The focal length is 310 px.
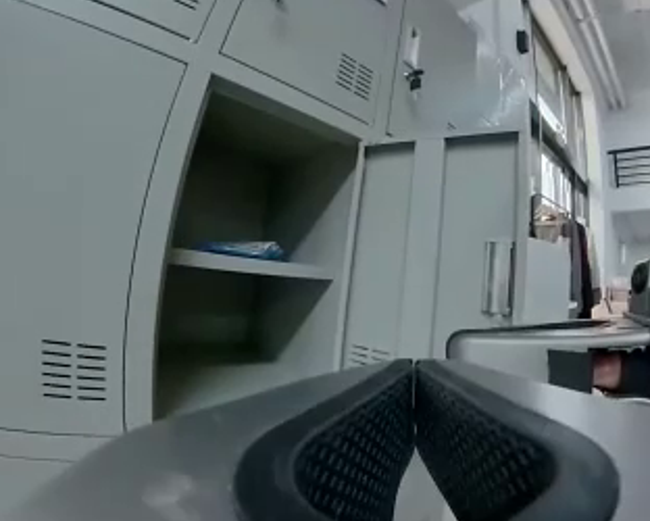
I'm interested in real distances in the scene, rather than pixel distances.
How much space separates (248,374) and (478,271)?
1.539 feet

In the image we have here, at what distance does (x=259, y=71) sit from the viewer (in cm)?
37.6

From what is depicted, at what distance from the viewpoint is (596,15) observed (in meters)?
2.458

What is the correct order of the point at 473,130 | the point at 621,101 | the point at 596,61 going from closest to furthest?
the point at 473,130, the point at 596,61, the point at 621,101

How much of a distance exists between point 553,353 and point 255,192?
30.27 inches

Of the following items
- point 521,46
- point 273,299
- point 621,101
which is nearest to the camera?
point 273,299

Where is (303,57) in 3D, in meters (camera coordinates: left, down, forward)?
(0.044, -0.291, 0.405)

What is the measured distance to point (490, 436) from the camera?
0.233 feet

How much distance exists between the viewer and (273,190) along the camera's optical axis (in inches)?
31.23

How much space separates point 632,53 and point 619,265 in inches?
149.88

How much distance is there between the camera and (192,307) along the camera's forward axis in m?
0.731

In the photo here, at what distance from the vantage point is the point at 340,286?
47.2cm

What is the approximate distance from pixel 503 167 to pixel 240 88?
355mm

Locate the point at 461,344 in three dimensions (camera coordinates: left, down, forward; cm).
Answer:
(-7.0, 4.7, 15.5)

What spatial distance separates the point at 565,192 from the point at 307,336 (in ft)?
14.489

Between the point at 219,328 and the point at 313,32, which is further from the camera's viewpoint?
the point at 219,328

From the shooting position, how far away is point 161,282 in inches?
13.64

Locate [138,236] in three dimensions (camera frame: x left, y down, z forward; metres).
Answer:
(0.197, -0.020, 0.325)

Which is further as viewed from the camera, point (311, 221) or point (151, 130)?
point (311, 221)

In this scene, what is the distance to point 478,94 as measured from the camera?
2.200 feet

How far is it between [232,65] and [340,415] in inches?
16.22

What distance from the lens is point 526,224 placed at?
316 millimetres

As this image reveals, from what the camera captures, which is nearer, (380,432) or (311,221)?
(380,432)
